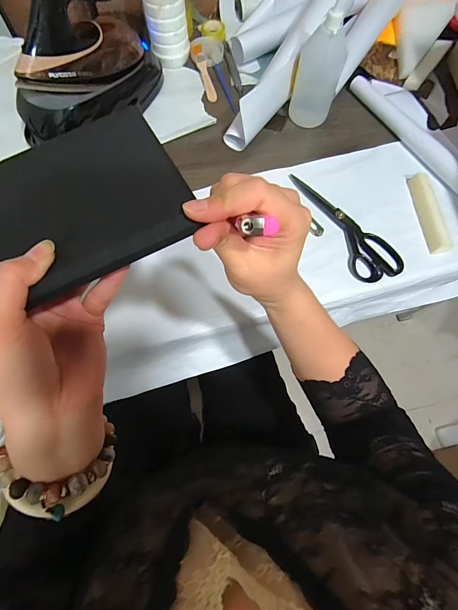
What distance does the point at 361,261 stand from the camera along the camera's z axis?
0.519 meters

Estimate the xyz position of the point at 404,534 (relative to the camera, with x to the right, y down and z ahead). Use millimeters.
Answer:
(131, 171, 235)

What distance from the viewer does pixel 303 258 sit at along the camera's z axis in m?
0.548

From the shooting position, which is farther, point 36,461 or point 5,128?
point 5,128

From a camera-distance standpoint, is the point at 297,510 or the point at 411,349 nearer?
the point at 297,510

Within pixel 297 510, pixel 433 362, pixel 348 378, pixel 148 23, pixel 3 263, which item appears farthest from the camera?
pixel 433 362

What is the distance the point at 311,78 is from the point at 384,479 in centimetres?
61.9

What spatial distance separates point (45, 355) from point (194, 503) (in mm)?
185

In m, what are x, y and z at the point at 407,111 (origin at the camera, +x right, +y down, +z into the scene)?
(0.343, -0.373, 0.610)

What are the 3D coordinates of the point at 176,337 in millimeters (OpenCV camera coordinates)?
(-82, 51, 496)

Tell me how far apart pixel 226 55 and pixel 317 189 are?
0.388 m

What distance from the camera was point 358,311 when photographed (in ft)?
1.838

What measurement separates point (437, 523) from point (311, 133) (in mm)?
635

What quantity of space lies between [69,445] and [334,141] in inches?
25.96

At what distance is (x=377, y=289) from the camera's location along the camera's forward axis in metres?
0.531

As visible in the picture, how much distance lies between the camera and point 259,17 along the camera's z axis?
2.082 feet

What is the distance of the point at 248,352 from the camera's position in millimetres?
548

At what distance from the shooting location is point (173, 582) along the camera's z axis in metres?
0.212

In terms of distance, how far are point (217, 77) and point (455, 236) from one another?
55.4 cm

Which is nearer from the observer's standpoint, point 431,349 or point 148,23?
point 148,23

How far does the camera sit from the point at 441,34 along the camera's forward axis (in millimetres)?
675

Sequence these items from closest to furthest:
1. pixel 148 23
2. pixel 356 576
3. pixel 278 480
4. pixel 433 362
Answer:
pixel 356 576 → pixel 278 480 → pixel 148 23 → pixel 433 362

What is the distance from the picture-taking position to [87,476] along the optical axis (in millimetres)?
234
